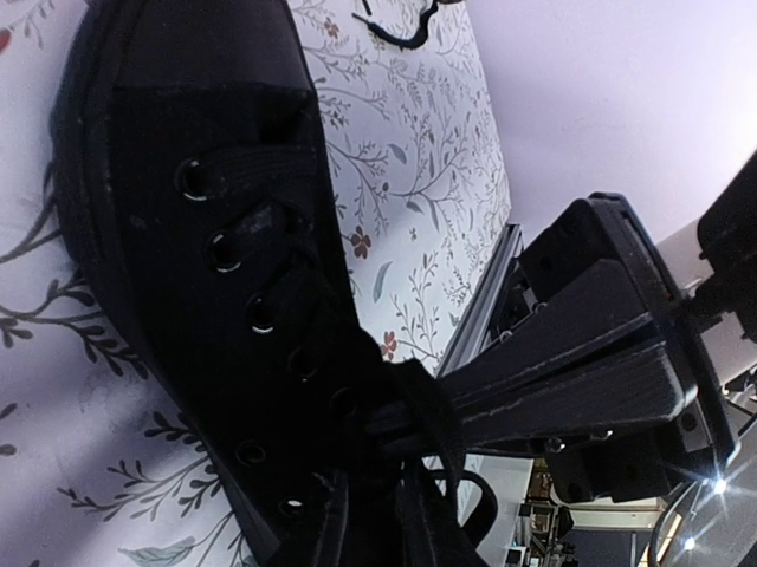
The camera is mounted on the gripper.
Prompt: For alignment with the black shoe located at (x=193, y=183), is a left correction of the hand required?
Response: yes

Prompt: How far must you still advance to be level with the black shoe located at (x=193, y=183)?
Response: ~12 millimetres

